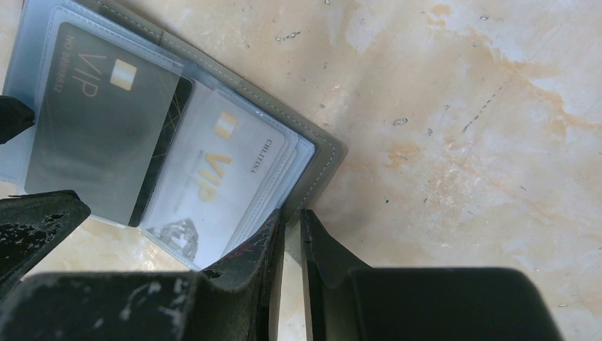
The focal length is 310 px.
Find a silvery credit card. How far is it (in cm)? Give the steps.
Position in the image: (222, 156)
Edges: (168, 155), (248, 207)
Size in the image = √((248 − 168)² + (207 − 155)²) = 95 px
True size ≈ 4.7 cm
Distance from the camera = focal length × true size / size in the image = 310 × 4.7 / 95 = 15.3 cm
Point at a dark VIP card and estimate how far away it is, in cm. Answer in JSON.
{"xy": [109, 89], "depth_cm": 13.2}
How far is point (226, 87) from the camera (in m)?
0.144
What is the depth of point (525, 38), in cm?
11.6
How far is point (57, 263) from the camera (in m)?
0.206
